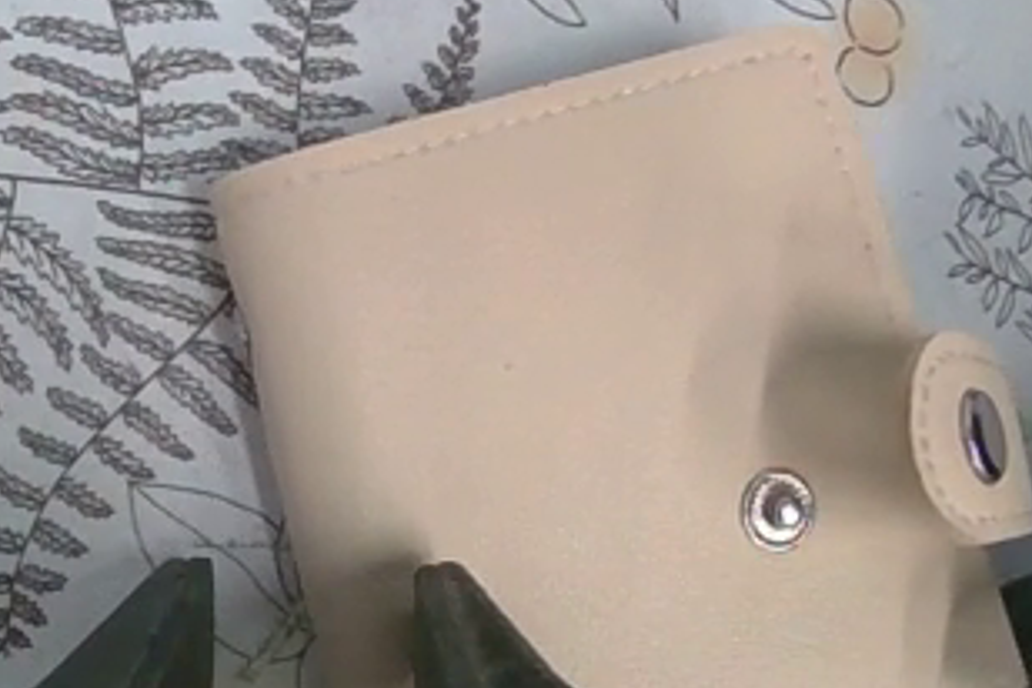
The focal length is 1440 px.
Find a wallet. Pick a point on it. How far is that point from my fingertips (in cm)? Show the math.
Where the fingertips would meet: at (313, 597), depth: about 14.9 cm
Wallet: at (616, 399), depth: about 15.4 cm
Forward = object depth - fingertip depth = 15.4 - 14.9 = 0.5 cm
Right of the fingertips: about 3.2 cm
Down from the fingertips: about -2.0 cm
Straight-line distance = sqrt(forward^2 + right^2 + down^2) = sqrt(0.5^2 + 3.2^2 + (-2.0)^2) = 3.8 cm
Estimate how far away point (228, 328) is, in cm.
15.7
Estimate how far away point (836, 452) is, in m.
0.159
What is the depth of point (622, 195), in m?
0.155
